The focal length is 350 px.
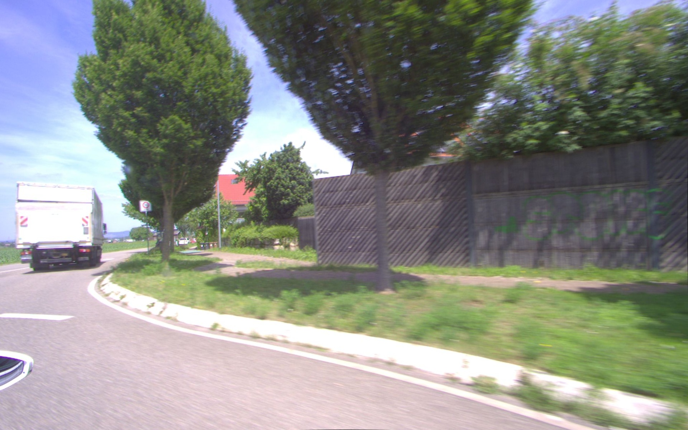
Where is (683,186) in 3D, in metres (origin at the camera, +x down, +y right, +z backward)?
(-0.76, 7.54, -7.82)

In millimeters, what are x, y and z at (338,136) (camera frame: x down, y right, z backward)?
(-1429, -102, -6142)

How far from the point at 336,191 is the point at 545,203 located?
594 centimetres

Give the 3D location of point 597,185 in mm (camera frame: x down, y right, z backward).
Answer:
(-839, 6107, -8486)

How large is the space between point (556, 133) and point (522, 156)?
2.91 ft

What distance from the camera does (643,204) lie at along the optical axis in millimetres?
8124

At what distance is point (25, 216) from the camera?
14308mm

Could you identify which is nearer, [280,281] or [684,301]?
[684,301]

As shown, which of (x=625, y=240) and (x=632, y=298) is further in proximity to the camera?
(x=625, y=240)

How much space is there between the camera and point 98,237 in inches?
702

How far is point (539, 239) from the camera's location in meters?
9.05

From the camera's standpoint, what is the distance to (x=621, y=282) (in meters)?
7.34

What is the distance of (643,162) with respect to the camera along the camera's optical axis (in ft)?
26.6

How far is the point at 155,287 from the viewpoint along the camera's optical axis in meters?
7.82

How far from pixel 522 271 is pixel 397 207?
3792 millimetres

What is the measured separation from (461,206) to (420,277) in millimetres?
2561

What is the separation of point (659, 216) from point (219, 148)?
11.8 meters

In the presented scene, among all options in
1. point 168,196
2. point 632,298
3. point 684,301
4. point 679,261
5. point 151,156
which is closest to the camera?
point 684,301

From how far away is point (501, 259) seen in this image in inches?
372

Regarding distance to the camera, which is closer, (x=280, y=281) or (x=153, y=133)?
(x=280, y=281)

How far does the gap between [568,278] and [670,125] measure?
3.86m

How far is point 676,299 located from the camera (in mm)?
5348

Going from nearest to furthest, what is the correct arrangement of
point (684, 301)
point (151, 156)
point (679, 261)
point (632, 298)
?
point (684, 301) < point (632, 298) < point (679, 261) < point (151, 156)
